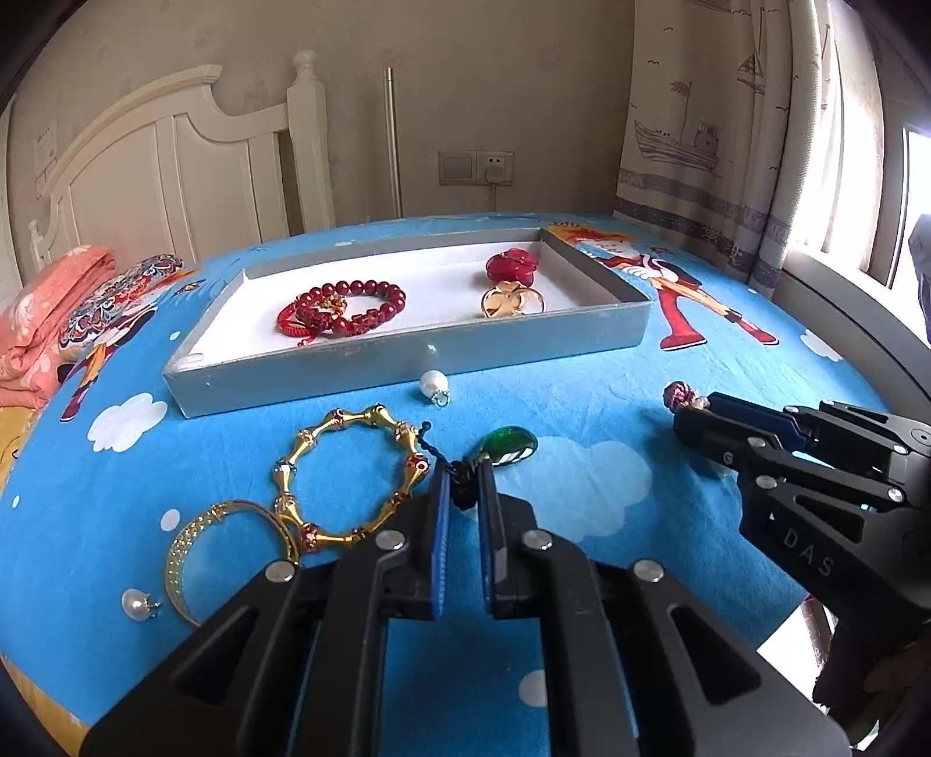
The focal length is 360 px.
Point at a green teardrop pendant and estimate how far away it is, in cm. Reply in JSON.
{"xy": [510, 446], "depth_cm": 14.6}
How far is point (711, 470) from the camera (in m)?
0.135
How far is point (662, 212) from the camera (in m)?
0.501
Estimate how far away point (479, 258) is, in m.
0.324
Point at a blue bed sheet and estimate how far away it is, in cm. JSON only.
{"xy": [582, 361], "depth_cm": 20.3}
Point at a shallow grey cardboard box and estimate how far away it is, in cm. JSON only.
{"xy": [408, 361], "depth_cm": 18.0}
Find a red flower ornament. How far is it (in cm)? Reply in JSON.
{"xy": [512, 265], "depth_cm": 26.2}
